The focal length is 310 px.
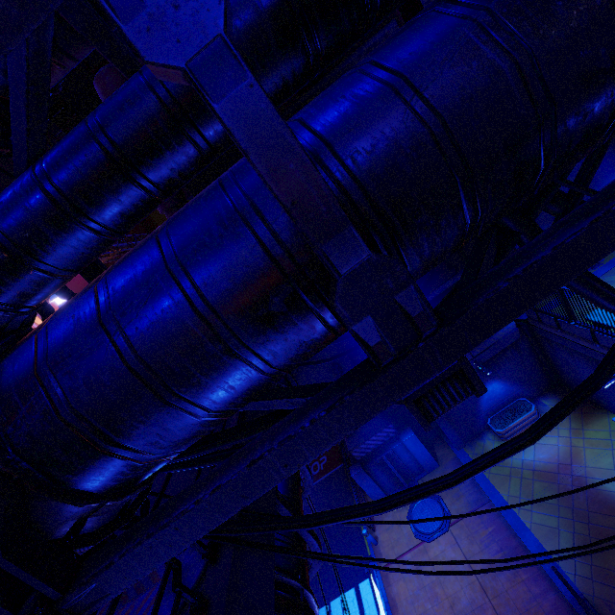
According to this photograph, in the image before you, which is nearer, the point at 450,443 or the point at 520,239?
the point at 520,239

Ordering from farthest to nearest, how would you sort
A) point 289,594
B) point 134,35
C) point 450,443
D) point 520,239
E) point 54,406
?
point 450,443
point 289,594
point 520,239
point 54,406
point 134,35

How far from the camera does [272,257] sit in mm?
1575

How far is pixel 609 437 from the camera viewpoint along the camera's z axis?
12750mm

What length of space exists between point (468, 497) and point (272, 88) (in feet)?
58.6

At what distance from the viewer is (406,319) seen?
4.81 ft

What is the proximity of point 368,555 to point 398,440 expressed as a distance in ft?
18.7

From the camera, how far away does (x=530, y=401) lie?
1606 centimetres

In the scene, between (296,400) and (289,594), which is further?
(289,594)

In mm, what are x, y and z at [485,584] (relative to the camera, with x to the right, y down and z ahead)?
(6743, 10488, 11633)

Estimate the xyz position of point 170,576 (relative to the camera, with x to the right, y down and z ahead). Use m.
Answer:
(-1.62, 3.17, 3.63)

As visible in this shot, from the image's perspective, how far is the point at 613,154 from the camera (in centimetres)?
1273

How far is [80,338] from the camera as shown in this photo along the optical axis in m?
1.71

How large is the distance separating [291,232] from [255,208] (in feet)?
0.78

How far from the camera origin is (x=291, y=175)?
1204 mm

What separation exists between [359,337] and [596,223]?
1.19 meters

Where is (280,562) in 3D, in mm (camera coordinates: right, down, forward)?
(-375, 3491, 4207)

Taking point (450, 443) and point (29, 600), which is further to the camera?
point (450, 443)

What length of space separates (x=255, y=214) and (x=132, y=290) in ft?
2.63

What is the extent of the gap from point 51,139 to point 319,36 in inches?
3629

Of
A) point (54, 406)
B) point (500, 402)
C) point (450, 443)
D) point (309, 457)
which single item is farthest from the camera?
point (450, 443)

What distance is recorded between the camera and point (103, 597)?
67.4 inches

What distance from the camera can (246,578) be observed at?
10.1 feet
